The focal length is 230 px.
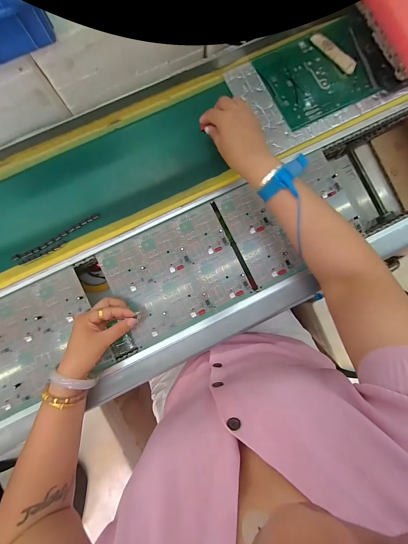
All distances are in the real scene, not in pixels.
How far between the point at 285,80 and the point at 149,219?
0.349m

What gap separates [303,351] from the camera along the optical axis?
0.452 meters

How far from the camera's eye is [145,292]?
39.5 centimetres

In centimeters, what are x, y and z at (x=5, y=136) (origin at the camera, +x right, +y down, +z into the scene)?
(-37.3, -25.4, 43.4)

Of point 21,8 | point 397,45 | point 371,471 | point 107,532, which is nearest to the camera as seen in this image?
point 371,471

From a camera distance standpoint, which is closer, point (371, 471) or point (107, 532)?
point (371, 471)

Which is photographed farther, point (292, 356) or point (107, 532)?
point (292, 356)

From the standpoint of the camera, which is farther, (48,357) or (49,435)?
(48,357)

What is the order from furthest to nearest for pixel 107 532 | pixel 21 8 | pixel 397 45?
pixel 397 45
pixel 21 8
pixel 107 532

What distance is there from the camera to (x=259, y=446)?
224 mm

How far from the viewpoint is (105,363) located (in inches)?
15.03

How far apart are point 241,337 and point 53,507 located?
0.348m

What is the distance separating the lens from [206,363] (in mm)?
397

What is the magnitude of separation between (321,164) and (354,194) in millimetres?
174

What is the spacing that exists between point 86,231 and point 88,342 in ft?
0.599

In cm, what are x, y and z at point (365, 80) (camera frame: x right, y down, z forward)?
(28.7, -34.0, 41.2)

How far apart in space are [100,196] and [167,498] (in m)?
0.478

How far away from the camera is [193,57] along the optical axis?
1.518 feet

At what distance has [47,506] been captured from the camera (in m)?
0.292

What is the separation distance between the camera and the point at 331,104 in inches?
16.08

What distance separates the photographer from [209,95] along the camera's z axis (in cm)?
42.0

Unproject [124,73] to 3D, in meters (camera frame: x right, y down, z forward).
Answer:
(-0.148, -0.368, 0.429)

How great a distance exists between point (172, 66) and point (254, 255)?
406 mm
